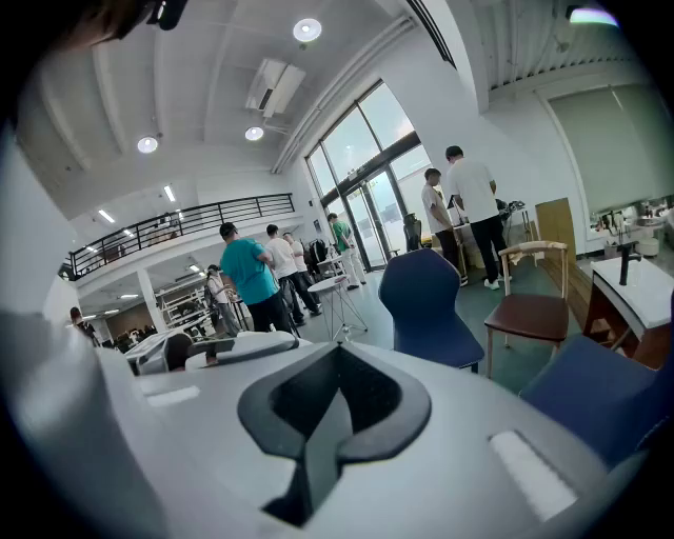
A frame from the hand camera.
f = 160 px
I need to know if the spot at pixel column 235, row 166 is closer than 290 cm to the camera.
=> nope
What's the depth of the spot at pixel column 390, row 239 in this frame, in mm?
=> 3562 mm
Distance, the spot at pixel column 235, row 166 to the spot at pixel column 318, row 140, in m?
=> 2.772 m
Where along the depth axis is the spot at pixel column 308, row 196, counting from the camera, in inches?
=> 184.3 in
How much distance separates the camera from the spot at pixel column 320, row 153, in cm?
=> 418.3 cm
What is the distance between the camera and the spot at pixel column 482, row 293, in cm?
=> 141.9 cm
